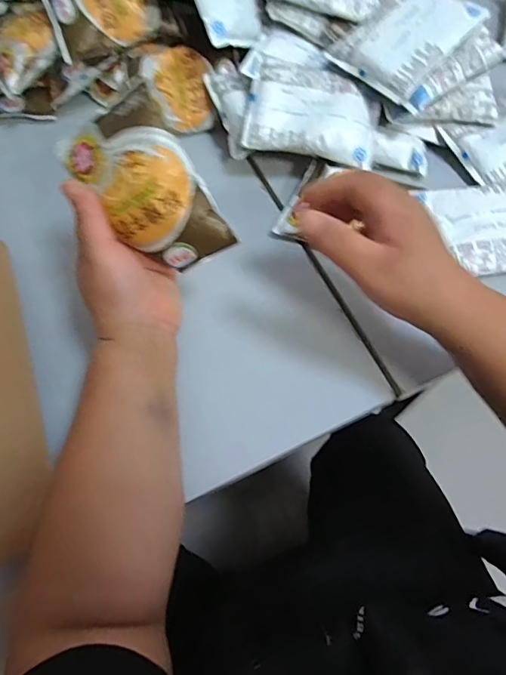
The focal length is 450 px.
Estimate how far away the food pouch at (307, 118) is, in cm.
45.4
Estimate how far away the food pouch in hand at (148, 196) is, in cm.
33.5
